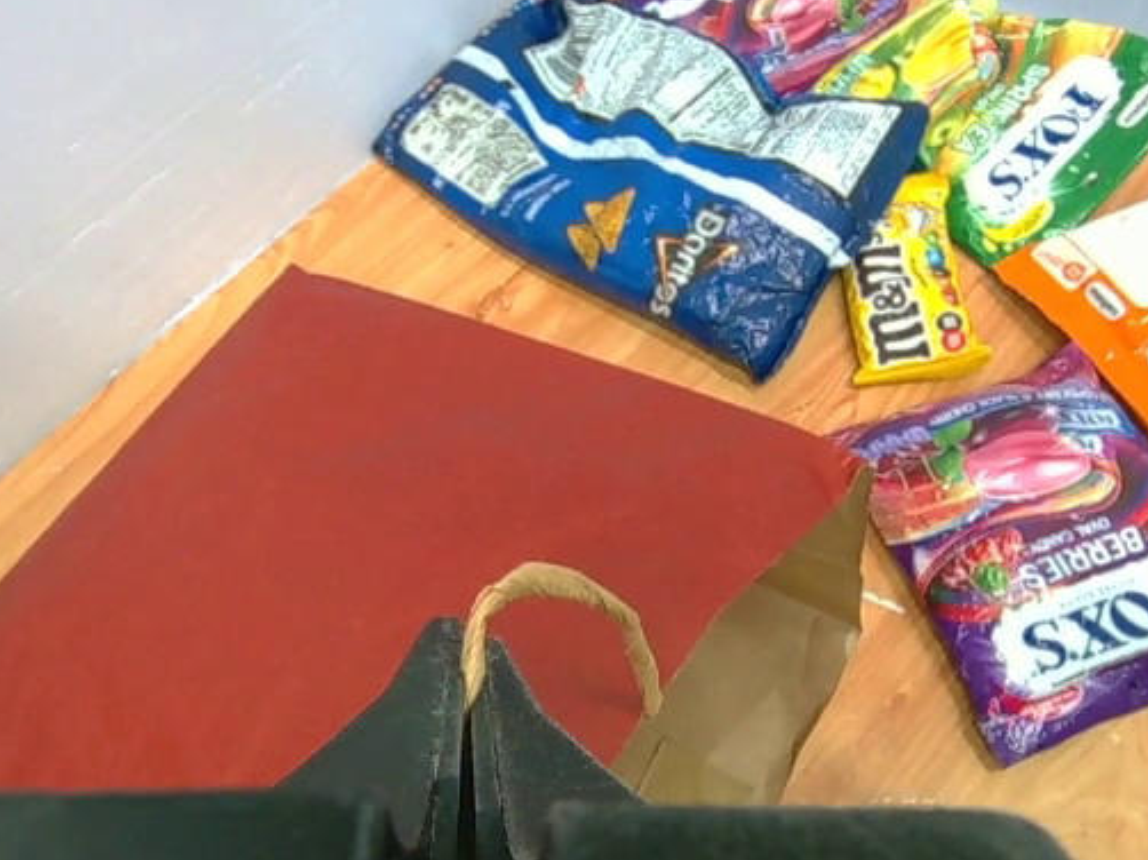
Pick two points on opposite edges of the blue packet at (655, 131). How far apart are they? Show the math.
Real size ≈ 15.9 cm
Opposite edges: (576, 282), (704, 39)
Apparent size = √((704 − 576)² + (282 − 39)²) = 275 px
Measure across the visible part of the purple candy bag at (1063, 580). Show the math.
Real size ≈ 15.3 cm
Opposite edges: (981, 391), (1122, 714)
Apparent size = √((1122 − 981)² + (714 − 391)²) = 352 px
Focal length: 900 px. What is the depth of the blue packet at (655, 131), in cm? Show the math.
Distance from the camera = focal length × real size ÷ apparent size = 900 × 15.9 ÷ 275 = 52.0 cm
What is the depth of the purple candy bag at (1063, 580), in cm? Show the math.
Distance from the camera = focal length × real size ÷ apparent size = 900 × 15.3 ÷ 352 = 39.1 cm
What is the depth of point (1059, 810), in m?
0.357
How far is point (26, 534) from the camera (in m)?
0.497
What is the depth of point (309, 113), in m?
0.532
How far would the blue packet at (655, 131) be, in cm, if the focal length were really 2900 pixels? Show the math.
Distance from the camera = focal length × real size ÷ apparent size = 2900 × 15.9 ÷ 275 = 167.7 cm
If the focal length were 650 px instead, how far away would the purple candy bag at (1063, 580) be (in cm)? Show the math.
Distance from the camera = focal length × real size ÷ apparent size = 650 × 15.3 ÷ 352 = 28.3 cm
